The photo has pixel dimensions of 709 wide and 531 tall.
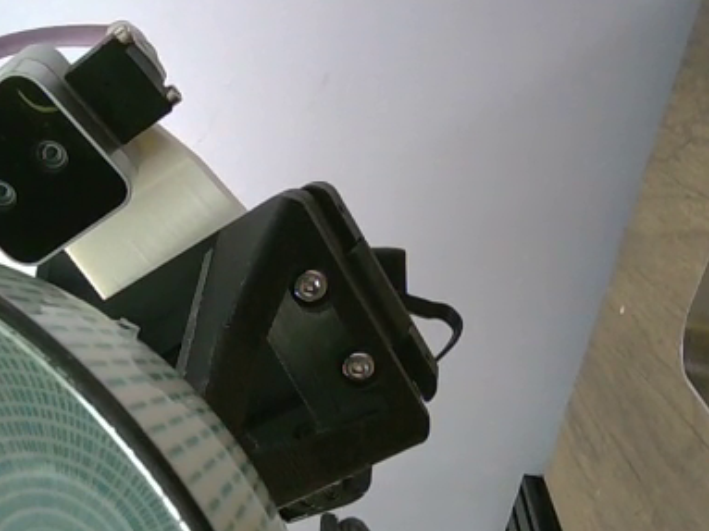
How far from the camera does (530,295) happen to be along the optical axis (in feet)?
2.527

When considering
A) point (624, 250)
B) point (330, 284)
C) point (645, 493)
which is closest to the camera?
point (330, 284)

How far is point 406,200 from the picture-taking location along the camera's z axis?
29.60 inches

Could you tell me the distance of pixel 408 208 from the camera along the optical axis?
29.67 inches

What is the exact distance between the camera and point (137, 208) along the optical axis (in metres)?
0.192

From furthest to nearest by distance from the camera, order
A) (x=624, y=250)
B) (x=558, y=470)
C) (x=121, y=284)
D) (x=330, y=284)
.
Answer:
(x=558, y=470) > (x=624, y=250) > (x=121, y=284) > (x=330, y=284)

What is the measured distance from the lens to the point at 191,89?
0.731m

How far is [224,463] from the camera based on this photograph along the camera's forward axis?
0.076 m

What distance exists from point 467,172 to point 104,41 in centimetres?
59.3

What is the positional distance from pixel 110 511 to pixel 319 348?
2.61 inches

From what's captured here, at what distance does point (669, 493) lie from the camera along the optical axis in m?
0.493

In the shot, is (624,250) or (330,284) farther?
(624,250)

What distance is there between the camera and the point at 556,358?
2.585 ft

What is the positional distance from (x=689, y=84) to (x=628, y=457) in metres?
0.298

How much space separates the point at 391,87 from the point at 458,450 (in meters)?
0.407

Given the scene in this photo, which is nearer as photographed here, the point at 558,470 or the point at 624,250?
the point at 624,250

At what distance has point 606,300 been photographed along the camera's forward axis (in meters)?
0.688

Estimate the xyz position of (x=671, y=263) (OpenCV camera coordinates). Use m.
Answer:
(0.237, -0.001, 0.572)

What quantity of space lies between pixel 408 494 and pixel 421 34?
51.2 centimetres

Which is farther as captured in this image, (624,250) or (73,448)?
(624,250)

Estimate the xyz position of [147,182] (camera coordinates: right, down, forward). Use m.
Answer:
(-0.056, -0.023, 0.191)

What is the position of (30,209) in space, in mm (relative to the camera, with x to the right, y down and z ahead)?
(-83, -14, 178)

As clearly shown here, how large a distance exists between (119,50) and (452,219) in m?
0.602
